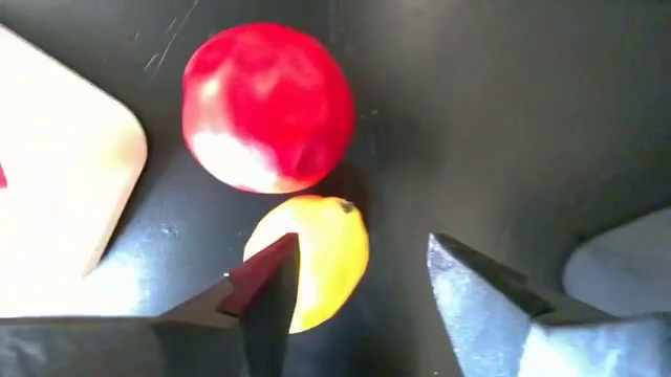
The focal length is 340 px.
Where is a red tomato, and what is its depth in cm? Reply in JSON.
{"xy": [268, 113], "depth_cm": 11.2}
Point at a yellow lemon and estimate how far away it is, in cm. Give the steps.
Location: (325, 219)
Edge pixels: (282, 203), (343, 302)
Span in the image = √((343 - 282)² + (302 - 203)²) = 116 px
True span ≈ 5.2 cm
Depth = focal length · true span / span in the image = 340 · 5.2 / 116 = 15.2 cm
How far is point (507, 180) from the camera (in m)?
0.168
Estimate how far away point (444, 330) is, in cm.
19.6
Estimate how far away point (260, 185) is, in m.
0.125
